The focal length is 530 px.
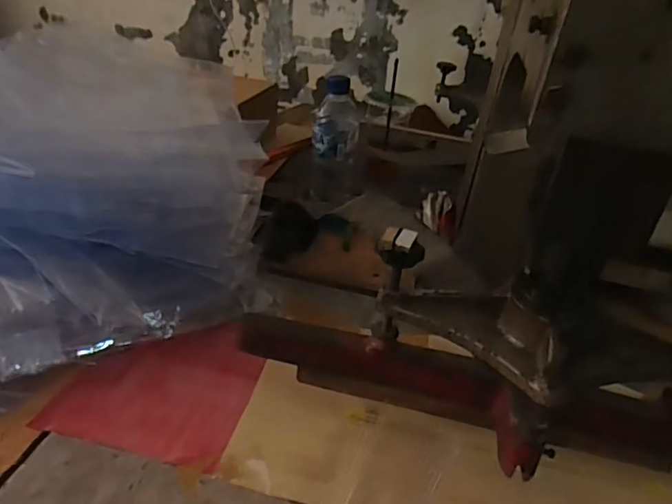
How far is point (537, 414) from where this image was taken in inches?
14.94

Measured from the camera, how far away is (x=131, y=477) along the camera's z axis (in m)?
0.426

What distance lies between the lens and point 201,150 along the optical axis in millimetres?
643

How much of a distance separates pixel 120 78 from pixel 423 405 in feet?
1.924

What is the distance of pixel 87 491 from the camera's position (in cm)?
41.2

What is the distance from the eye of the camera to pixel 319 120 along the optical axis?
2.439ft

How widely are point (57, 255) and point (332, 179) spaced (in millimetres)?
418

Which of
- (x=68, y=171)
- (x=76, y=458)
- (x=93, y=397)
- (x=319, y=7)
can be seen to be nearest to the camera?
(x=76, y=458)

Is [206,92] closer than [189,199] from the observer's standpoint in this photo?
No

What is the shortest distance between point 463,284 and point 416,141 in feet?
2.339

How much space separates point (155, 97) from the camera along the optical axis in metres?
0.738

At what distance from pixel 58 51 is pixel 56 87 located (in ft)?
0.146

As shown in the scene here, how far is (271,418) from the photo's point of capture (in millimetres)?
490

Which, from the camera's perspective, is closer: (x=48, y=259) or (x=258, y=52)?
(x=48, y=259)

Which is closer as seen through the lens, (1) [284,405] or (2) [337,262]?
(1) [284,405]

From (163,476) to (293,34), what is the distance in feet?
5.295

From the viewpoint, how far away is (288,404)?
506 mm

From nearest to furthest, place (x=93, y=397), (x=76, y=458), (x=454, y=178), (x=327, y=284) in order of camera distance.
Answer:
1. (x=76, y=458)
2. (x=93, y=397)
3. (x=327, y=284)
4. (x=454, y=178)

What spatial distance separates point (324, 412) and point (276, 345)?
0.083 m

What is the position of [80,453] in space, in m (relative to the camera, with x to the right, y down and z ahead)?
(-0.211, 0.167, 0.438)

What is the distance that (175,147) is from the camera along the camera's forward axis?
640 mm

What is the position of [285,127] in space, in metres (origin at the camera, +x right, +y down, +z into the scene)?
(-0.113, -0.280, 1.185)

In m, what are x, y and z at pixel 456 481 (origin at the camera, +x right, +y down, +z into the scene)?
(0.104, 0.197, 0.454)
